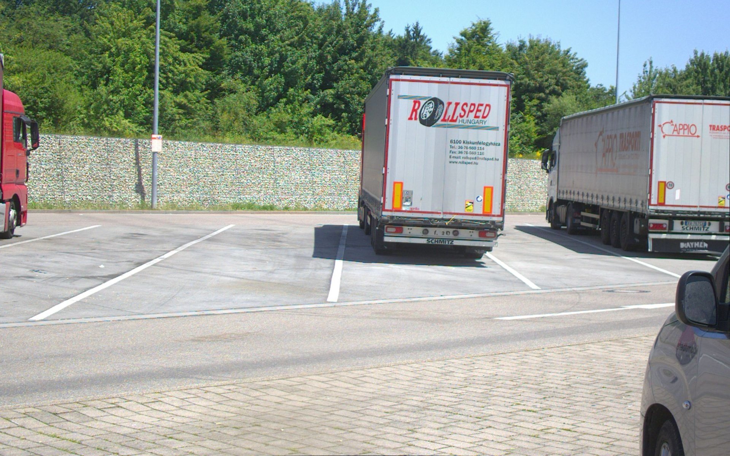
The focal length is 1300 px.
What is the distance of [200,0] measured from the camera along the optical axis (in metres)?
57.8

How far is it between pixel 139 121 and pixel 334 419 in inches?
1688

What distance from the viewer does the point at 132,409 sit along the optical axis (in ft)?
26.9

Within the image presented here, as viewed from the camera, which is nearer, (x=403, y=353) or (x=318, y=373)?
(x=318, y=373)

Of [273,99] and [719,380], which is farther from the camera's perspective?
[273,99]

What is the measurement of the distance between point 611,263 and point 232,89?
2972 centimetres

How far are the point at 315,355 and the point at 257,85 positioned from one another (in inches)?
1770

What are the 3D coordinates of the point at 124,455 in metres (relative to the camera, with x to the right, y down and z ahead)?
(-1.27, 1.23, 6.97)

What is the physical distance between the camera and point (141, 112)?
51892 mm

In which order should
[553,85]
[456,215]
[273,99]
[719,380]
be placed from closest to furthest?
[719,380], [456,215], [273,99], [553,85]

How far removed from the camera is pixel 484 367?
1060 cm

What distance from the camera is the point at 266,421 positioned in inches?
317

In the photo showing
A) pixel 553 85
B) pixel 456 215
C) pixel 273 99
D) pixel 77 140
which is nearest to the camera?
pixel 456 215

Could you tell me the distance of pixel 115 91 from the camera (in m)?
50.0

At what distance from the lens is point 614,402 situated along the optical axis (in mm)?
9260

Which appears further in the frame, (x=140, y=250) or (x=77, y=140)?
(x=77, y=140)

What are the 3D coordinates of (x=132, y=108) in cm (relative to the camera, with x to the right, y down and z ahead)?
(-894, -445, 5067)

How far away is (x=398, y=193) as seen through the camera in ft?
88.0

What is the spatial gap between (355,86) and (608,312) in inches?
1637

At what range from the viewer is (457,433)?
7.84m

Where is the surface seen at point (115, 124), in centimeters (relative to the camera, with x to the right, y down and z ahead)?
(-951, -379, 5021)

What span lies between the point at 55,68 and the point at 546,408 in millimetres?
42323

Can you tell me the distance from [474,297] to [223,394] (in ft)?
38.9
